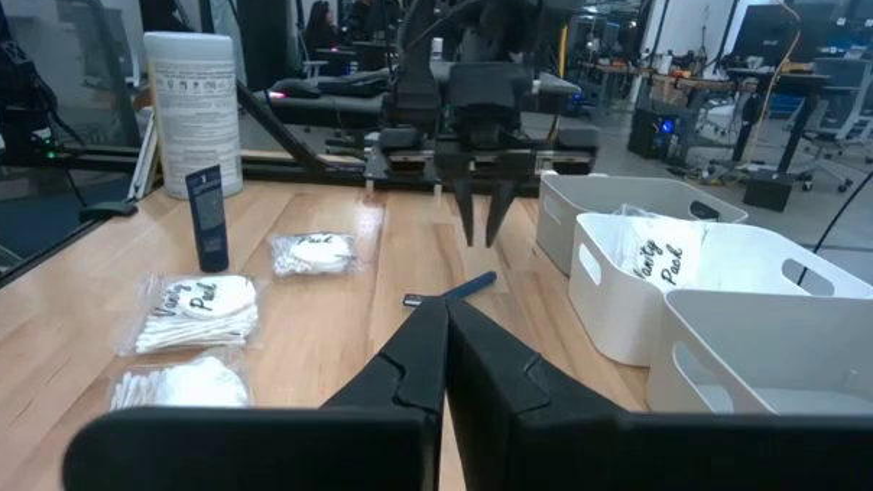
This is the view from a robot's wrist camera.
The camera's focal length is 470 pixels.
What is the remaining forward travel for the fingers to reach the white packet seen at 318,253 (centimetres)?
33.8
Still short of the small dark tube after the jaws advance 22 cm straight ahead? Yes or no?
Yes.
Does the white packet seen at 318,253 appear on the left or right relative to the tool tip?
left
What's the left-right separation from the fingertips to the small dark tube (centimetres)?
left 20.0
